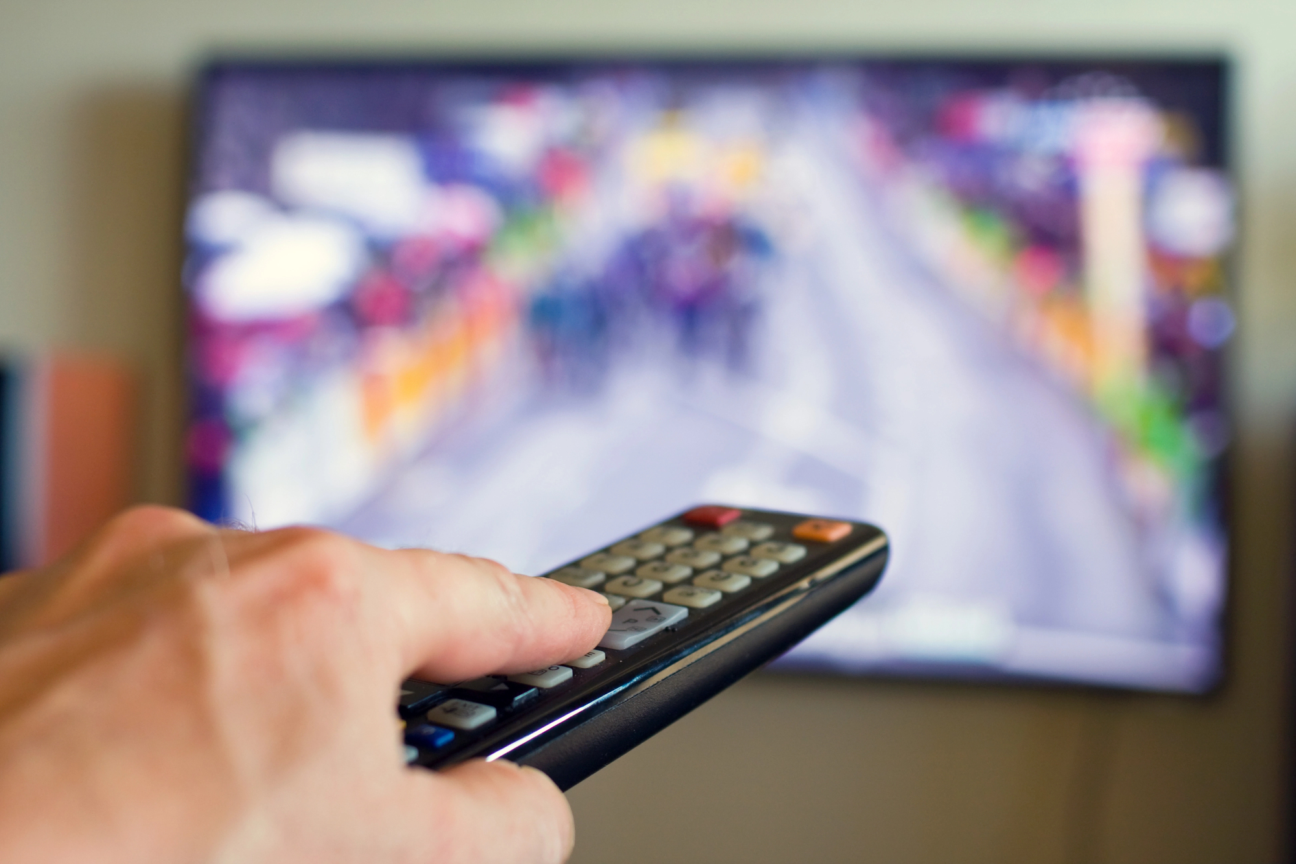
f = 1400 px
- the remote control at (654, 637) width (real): 41 mm.
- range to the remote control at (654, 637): 305 mm.
